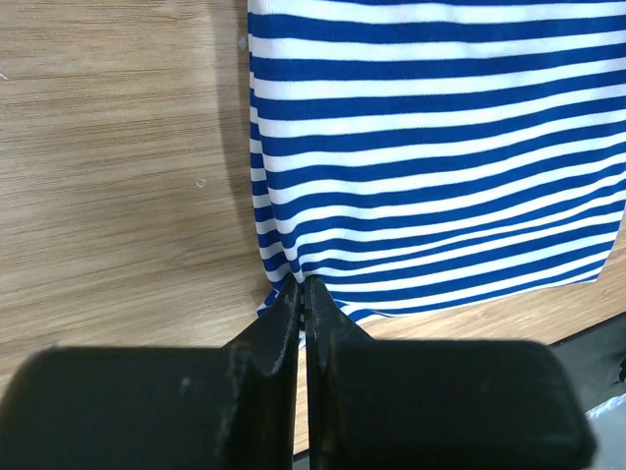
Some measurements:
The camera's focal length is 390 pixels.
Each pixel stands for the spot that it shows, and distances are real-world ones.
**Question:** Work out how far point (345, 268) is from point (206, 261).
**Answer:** Just about 5.3 cm.

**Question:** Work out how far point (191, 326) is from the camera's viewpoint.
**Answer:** Depth: 14.3 cm.

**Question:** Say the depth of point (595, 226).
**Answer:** 20.0 cm or so.

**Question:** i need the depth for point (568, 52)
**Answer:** Depth: 14.5 cm.

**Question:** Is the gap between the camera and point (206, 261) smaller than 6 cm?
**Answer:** no

